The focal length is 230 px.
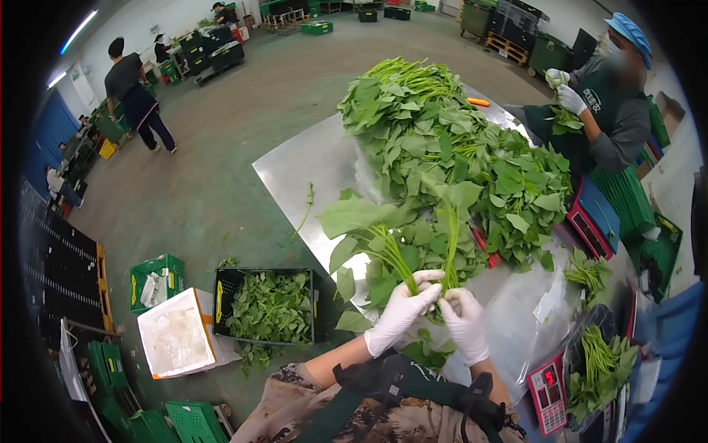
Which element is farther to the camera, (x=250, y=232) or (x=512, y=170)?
(x=250, y=232)

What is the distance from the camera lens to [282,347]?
1.078 meters

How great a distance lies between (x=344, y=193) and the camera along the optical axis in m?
0.646

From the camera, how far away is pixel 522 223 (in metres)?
0.417

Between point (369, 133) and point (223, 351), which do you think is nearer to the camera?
point (369, 133)

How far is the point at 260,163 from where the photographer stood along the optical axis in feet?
2.254

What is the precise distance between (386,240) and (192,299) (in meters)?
1.098

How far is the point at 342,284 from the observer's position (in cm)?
51.4

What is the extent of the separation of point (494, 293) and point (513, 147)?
21.39 inches

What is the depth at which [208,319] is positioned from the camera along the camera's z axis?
87.9 centimetres

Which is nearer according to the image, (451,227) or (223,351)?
(451,227)

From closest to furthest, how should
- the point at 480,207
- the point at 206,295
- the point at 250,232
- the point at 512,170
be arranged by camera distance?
the point at 512,170 < the point at 480,207 < the point at 206,295 < the point at 250,232

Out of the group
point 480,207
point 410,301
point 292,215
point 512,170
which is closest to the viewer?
point 410,301

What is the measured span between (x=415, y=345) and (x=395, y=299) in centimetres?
21.5

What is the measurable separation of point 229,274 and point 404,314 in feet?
3.872

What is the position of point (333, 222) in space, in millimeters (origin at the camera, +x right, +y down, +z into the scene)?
(-45, 0, 325)

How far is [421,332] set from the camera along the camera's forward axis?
18.67 inches

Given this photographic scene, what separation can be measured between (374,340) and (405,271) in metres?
0.114

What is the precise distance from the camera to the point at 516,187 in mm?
462

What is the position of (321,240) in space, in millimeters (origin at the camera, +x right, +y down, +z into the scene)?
(-115, 45, 593)

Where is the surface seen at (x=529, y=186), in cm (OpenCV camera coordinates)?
(41.1, -9.0, 45.0)

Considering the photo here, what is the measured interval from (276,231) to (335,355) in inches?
50.73

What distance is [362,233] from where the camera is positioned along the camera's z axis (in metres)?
0.345
